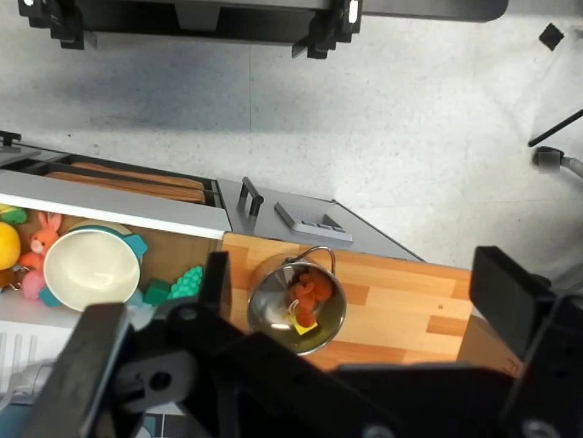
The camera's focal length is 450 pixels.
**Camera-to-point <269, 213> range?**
821 millimeters.

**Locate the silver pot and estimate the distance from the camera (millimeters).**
<265, 308>, 631 millimeters

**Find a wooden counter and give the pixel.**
<399, 305>

